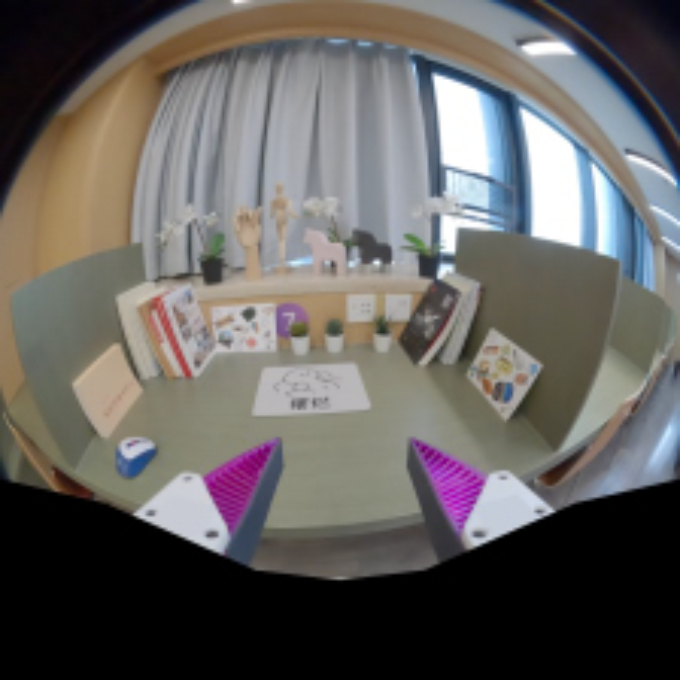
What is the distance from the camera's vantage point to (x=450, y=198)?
2.189ft

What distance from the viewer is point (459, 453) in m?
0.427

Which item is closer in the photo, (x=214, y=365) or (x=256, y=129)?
(x=214, y=365)

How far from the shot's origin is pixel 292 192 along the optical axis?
1.003 metres

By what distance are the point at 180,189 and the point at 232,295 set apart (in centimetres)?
57.8

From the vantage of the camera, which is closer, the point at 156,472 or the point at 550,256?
the point at 156,472

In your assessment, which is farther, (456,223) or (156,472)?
(456,223)

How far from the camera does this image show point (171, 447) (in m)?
0.419

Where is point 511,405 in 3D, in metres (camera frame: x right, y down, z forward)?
(0.381, 0.147, 0.489)

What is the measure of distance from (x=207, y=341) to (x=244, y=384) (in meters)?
0.227

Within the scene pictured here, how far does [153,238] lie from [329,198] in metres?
0.807

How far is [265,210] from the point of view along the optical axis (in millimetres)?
963

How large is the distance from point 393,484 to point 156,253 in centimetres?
125.3

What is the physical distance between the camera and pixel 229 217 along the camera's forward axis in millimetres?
953

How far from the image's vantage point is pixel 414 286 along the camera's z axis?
2.665 ft

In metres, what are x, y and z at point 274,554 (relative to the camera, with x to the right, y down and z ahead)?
(-0.254, 0.831, 0.740)

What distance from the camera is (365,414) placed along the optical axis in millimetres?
546

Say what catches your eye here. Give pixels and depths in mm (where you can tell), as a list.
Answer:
- books [171,326]: 588 mm
- white sheet [311,390]: 628 mm
- table [335,456]: 439 mm
- small mouse [138,456]: 342 mm
- card [502,371]: 547 mm
- wall [92,153]
